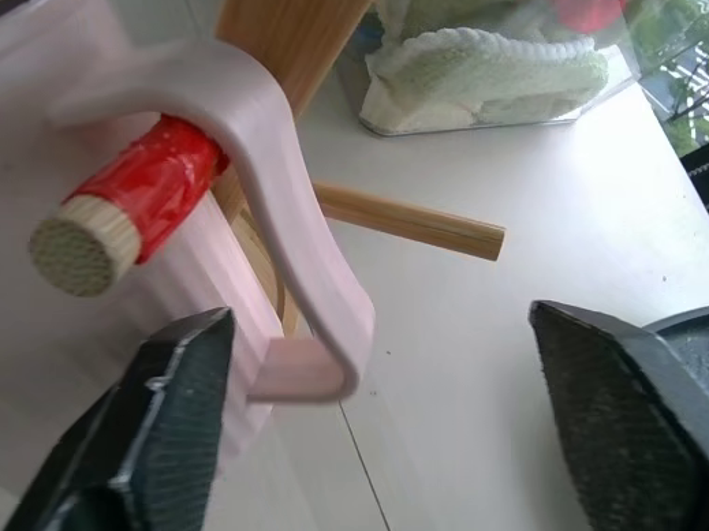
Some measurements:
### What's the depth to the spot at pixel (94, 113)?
Its depth is about 7.0 cm.

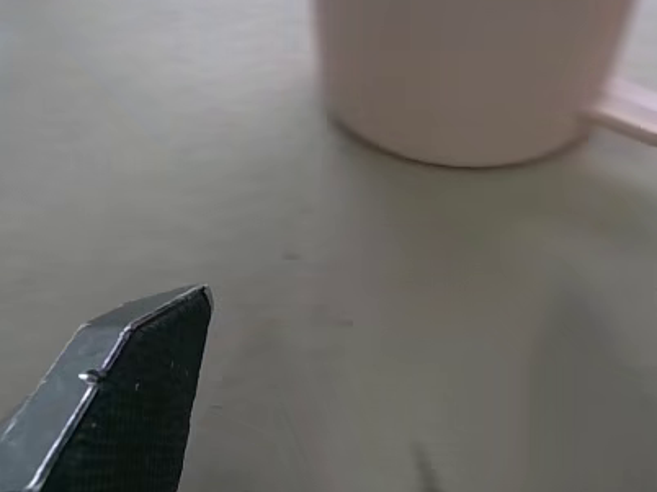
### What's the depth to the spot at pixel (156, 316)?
Its depth is about 8.5 cm.

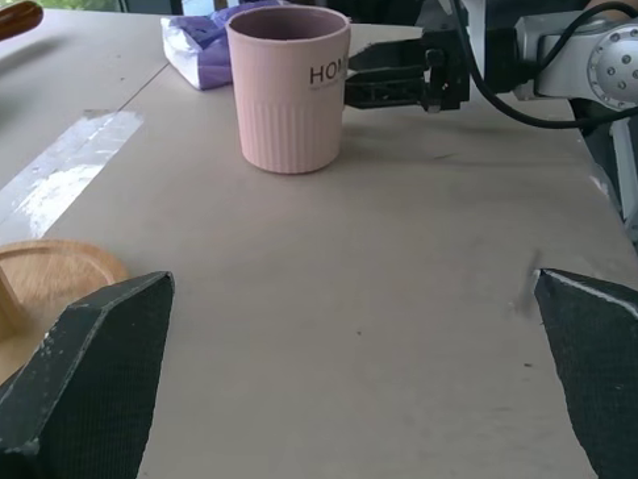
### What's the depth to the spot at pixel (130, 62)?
Its depth is about 58.0 cm.

